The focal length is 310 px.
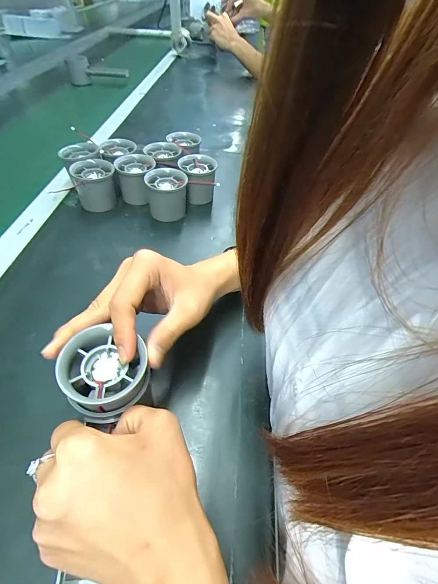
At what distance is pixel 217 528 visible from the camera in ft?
0.683

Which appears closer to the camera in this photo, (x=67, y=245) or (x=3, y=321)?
(x=3, y=321)

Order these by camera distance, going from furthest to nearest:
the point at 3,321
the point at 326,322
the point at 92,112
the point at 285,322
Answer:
the point at 92,112
the point at 3,321
the point at 285,322
the point at 326,322

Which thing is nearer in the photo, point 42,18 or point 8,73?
point 8,73

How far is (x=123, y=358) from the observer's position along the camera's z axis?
0.674 ft

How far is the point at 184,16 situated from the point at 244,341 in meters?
1.503

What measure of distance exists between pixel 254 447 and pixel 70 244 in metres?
0.313

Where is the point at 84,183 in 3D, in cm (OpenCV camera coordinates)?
(-17.4, -13.9, 40.1)

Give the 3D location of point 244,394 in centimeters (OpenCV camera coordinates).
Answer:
(2.2, 9.0, 27.2)

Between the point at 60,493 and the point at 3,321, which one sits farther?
the point at 3,321

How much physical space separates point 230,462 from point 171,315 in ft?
0.394

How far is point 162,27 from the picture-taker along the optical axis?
130.7 cm

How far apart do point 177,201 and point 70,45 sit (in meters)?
1.405

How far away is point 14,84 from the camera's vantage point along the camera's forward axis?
3.401 feet

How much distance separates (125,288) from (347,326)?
14.3cm

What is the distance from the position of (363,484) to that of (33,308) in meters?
0.326

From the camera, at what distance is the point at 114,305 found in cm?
20.7

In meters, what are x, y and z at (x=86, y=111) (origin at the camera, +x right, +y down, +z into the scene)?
(-0.374, -0.508, 0.878)

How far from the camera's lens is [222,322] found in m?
0.325

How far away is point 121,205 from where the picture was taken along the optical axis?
1.487 ft

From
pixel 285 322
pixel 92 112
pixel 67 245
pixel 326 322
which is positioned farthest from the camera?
pixel 92 112

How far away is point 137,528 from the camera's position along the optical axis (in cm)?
15.1

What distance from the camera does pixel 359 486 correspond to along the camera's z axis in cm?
9.0
